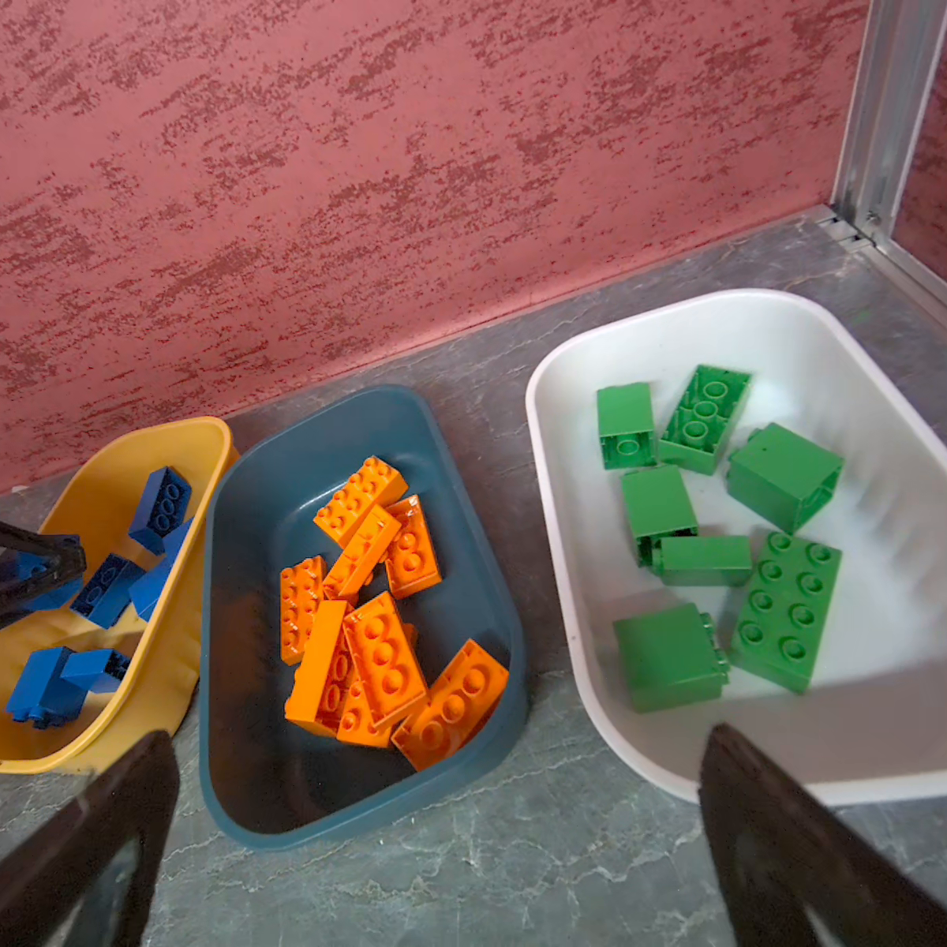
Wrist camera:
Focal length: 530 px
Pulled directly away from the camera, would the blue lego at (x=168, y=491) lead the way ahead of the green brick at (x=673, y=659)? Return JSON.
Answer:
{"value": "yes"}
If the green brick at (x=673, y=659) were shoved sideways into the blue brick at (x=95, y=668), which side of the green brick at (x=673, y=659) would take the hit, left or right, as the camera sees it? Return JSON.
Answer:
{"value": "left"}
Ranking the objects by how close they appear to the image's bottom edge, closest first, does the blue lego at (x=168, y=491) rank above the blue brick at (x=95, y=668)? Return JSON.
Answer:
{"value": "no"}
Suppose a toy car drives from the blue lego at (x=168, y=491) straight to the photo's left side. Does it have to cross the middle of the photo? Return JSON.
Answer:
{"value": "no"}
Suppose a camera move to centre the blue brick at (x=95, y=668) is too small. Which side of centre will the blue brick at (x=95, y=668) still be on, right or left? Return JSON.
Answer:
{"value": "left"}
